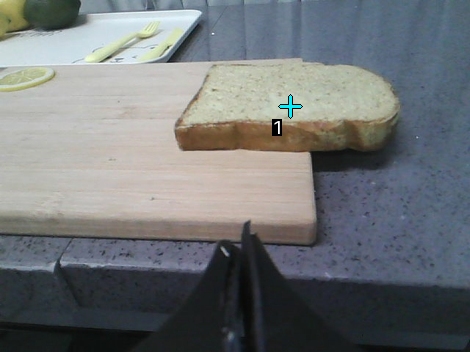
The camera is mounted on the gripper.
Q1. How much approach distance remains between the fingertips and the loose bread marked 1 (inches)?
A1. 5.6 inches

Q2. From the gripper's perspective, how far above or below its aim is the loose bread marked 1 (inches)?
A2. up by 1.0 inches

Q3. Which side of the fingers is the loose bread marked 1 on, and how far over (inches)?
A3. right by 1.4 inches

